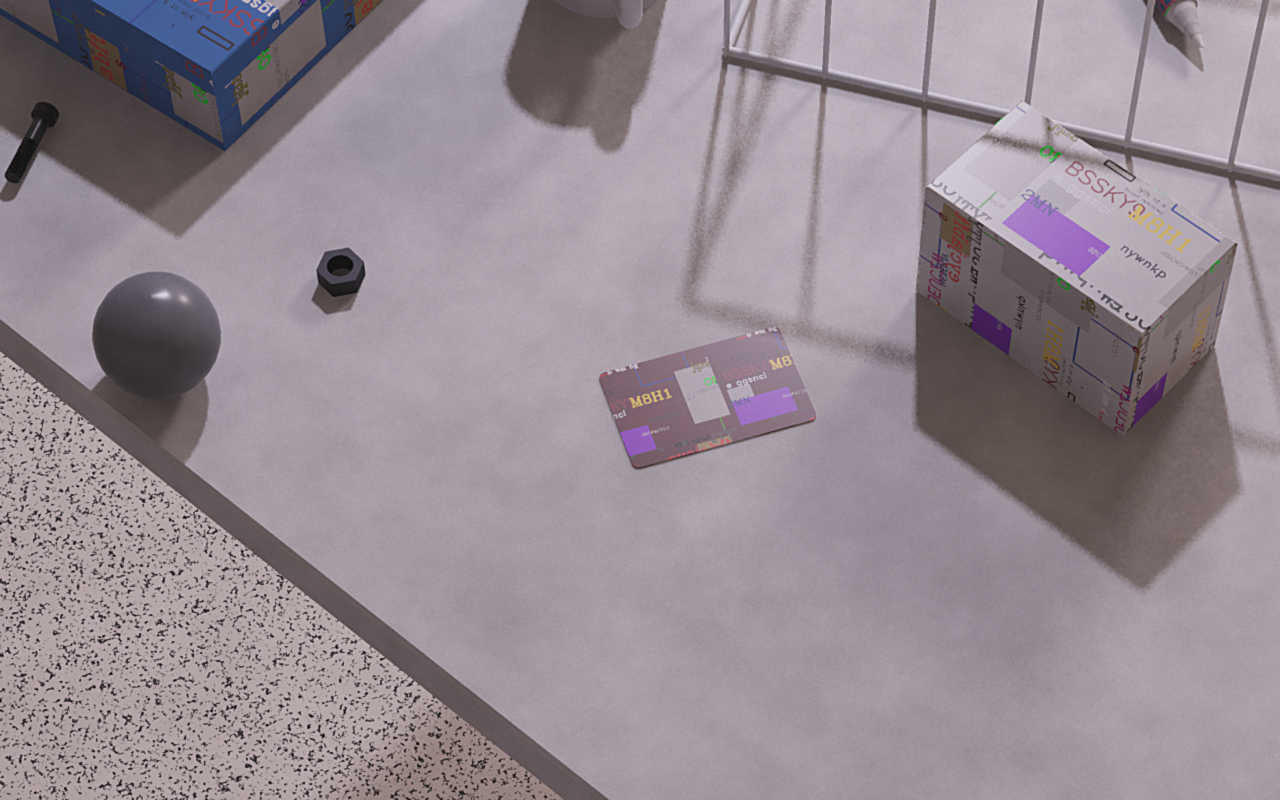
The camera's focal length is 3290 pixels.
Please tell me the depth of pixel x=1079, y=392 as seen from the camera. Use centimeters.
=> 146 centimetres
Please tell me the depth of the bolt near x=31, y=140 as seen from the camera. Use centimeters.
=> 155 centimetres
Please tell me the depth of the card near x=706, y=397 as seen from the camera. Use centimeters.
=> 147 centimetres
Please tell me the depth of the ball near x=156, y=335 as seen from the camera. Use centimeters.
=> 143 centimetres
